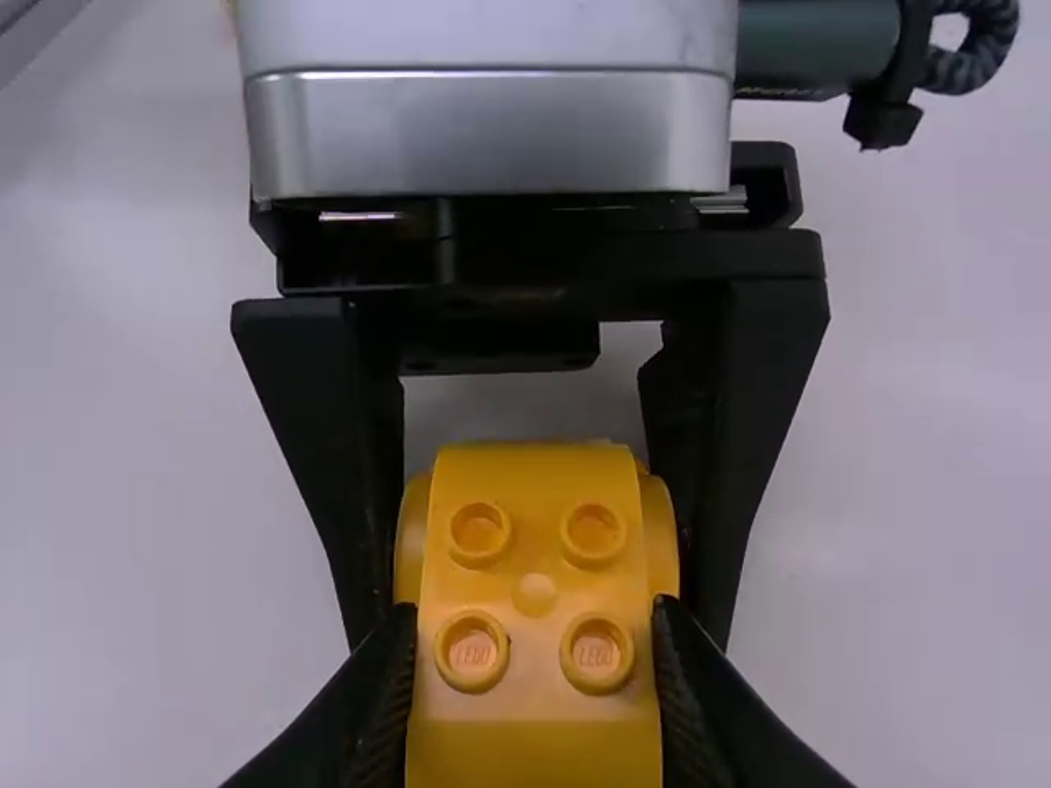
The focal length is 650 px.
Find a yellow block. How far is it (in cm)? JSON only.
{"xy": [537, 554], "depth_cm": 9.3}
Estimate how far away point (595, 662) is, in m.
0.09
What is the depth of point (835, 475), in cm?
16.7
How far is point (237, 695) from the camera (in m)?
0.14
